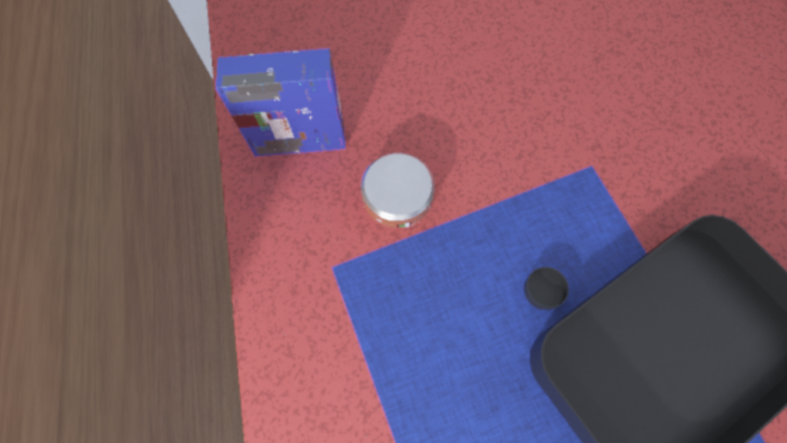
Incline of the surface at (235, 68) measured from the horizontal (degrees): 0°
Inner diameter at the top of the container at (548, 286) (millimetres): 42 mm
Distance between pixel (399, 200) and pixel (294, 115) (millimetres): 150 mm
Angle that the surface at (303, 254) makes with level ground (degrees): 0°
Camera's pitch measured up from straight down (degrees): 20°
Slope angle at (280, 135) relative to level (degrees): 90°
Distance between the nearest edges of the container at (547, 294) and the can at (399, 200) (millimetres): 133 mm
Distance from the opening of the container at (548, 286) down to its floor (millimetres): 16 mm
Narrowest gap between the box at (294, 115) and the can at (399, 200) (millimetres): 49 mm
